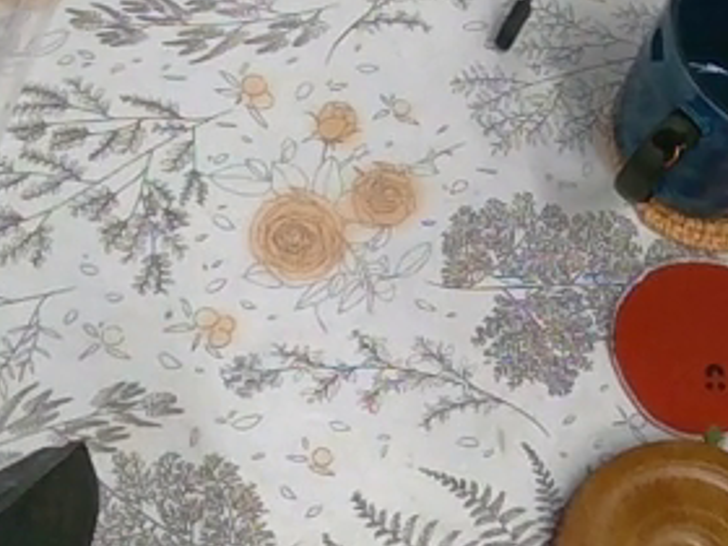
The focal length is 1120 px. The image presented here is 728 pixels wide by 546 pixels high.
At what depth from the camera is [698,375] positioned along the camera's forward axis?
46.4 cm

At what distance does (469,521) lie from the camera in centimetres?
43.3

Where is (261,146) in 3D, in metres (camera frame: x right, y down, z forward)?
(-0.042, -0.053, 0.480)

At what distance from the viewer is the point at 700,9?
0.459 metres

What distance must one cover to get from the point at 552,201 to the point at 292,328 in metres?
0.128

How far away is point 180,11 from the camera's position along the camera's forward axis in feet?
1.636

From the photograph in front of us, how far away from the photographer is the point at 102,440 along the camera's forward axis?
0.428m

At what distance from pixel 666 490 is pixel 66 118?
0.947 ft

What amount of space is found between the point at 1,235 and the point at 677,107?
10.50 inches

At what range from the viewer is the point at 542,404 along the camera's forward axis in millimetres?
454

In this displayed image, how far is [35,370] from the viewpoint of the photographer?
0.435m

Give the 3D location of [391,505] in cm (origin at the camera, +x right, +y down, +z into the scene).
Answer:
(1.1, 9.1, 43.2)

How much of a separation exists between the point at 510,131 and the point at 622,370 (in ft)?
0.386

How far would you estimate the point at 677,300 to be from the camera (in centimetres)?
47.5

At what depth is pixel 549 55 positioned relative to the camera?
20.24 inches

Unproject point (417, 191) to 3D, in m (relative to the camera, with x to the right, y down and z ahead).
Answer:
(0.024, -0.034, 0.481)

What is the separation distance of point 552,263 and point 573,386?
54mm
